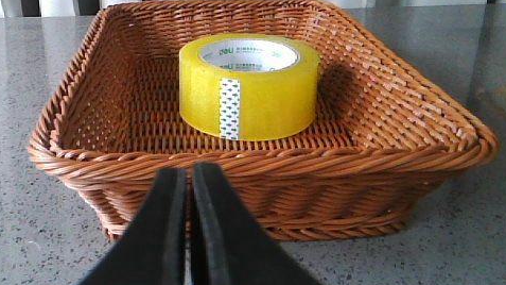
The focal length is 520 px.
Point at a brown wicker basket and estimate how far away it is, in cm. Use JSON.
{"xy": [389, 134], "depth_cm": 34.5}
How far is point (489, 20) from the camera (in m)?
0.711
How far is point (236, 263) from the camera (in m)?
0.073
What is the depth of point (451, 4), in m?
0.794
